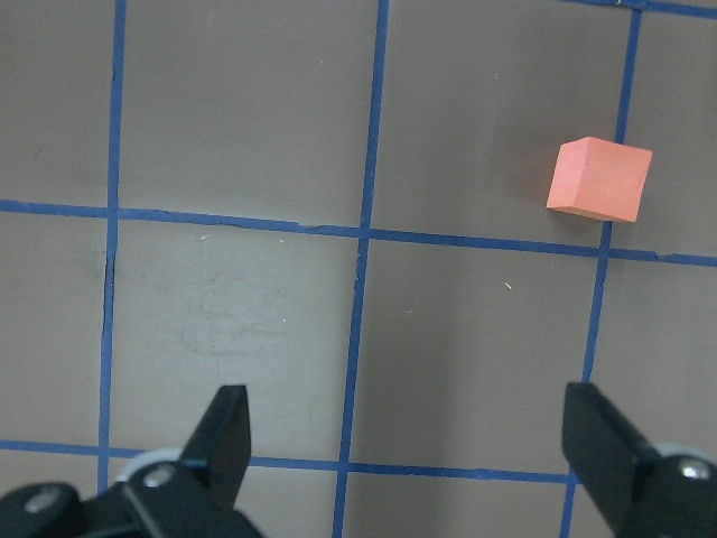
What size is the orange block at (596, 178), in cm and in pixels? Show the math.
True size ≈ 7.7 cm
Endpoints: (556, 169), (642, 189)
Size in pixels = √((642 - 556)² + (189 - 169)²) = 88 px
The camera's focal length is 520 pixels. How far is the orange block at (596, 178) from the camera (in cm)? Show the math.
Depth = focal length · true size / size in pixels = 520 · 7.7 / 88 = 45.5 cm
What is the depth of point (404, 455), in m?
0.535
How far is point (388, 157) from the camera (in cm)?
50.0
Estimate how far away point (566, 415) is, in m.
0.143
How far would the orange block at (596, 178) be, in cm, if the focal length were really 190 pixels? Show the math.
Depth = focal length · true size / size in pixels = 190 · 7.7 / 88 = 16.6 cm
